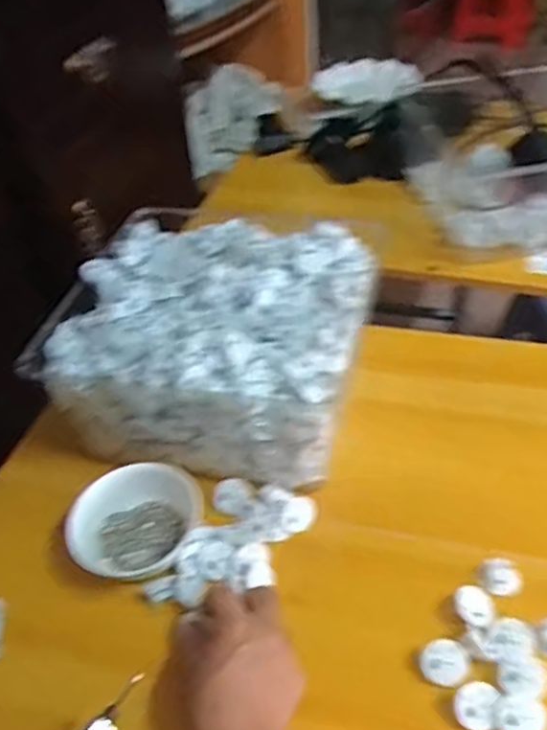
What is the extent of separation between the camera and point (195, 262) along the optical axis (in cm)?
70.2

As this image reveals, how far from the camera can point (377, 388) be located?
0.69m

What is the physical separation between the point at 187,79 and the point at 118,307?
3.645 feet

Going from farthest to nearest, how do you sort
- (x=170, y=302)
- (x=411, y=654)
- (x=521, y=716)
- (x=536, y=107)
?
1. (x=536, y=107)
2. (x=170, y=302)
3. (x=411, y=654)
4. (x=521, y=716)

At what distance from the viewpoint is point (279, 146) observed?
1.15 m

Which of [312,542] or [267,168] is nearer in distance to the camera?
[312,542]

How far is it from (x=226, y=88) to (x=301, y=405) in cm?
140.3

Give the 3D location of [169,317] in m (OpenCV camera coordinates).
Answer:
(-0.104, -0.047, 0.664)

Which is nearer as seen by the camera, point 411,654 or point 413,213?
point 411,654

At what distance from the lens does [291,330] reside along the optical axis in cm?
64.3

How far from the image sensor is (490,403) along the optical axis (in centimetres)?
71.2

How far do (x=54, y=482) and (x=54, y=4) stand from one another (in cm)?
44.5

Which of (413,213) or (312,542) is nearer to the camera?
(312,542)

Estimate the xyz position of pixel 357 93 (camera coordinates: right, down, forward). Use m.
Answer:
(0.147, -0.473, 1.181)

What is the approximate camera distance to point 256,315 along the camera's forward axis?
2.116 feet

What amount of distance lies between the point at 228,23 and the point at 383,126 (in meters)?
0.67

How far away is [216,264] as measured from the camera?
0.69 metres

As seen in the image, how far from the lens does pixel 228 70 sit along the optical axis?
1.68 meters

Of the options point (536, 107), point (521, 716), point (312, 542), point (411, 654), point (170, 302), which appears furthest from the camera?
point (536, 107)

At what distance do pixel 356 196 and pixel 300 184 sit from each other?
0.296 ft

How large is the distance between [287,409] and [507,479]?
0.24m

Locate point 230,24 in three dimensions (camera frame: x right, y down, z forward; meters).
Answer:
(-0.098, -0.771, 1.546)

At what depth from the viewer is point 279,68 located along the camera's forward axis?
1803mm
